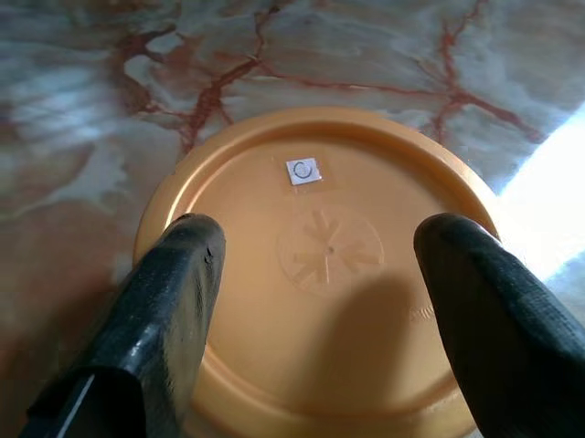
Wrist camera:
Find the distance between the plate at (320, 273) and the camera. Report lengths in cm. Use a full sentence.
The plate at (320, 273) appears at a camera distance of 11.9 cm.
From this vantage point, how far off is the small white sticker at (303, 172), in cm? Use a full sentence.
In this image, the depth of the small white sticker at (303, 172) is roughly 14.2 cm.
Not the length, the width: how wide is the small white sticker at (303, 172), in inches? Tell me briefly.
The small white sticker at (303, 172) is roughly 0.5 in across.
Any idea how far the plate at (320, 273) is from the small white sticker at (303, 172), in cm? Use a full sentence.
The 3D distance between the plate at (320, 273) and the small white sticker at (303, 172) comes to 4.3 cm.
